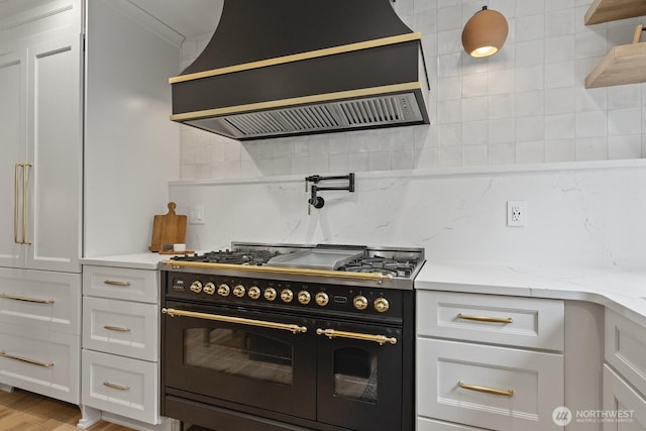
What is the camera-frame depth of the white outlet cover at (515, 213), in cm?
168.0
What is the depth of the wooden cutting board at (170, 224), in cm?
220.6
